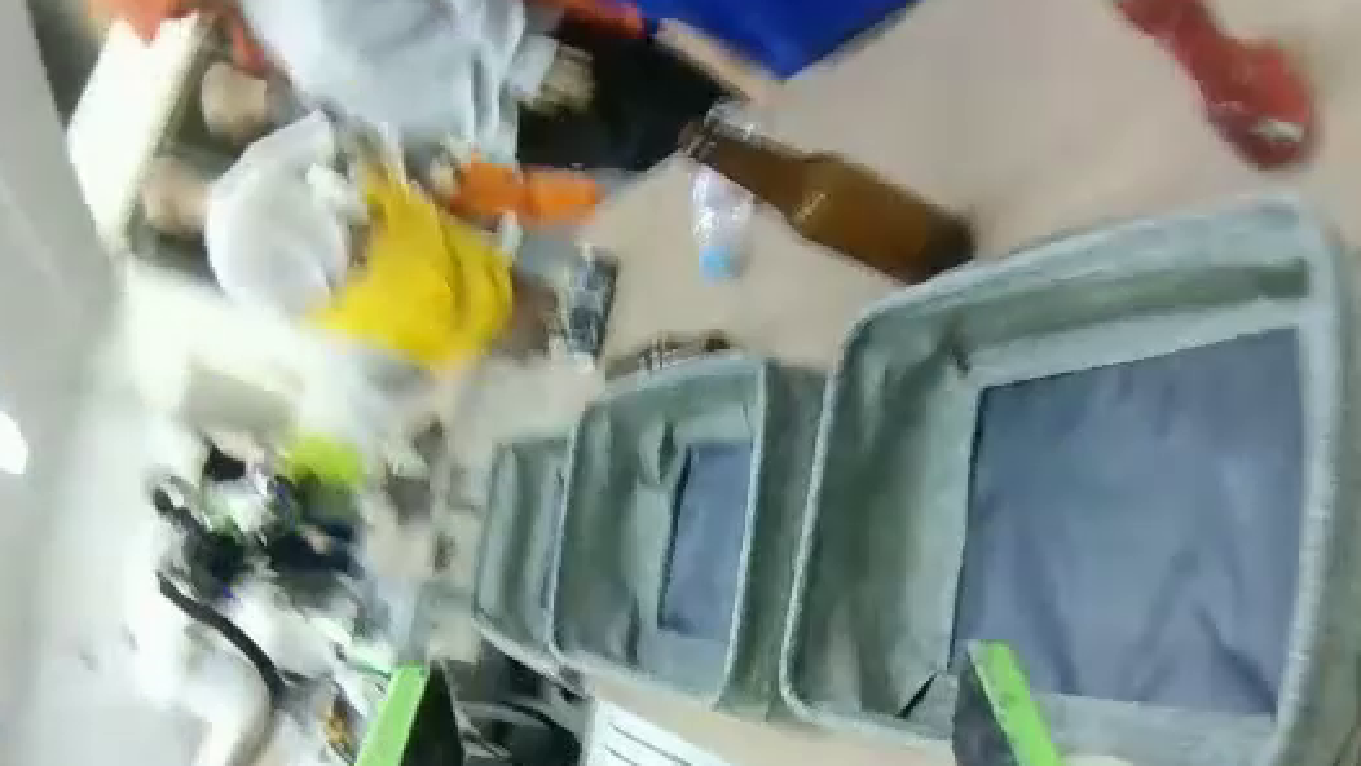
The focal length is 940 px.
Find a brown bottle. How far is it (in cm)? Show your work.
Position in the image: (837, 203)
Opposite edges: (808, 239), (847, 160)
Apparent size = √((847 - 808)² + (239 - 160)²) = 88 px
Physical size ≈ 5.1 cm
Distance = focal length · physical size / apparent size = 940 · 5.1 / 88 = 54.5 cm
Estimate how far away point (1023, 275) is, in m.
0.409
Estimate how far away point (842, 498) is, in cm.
50.7
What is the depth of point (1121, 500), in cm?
40.8
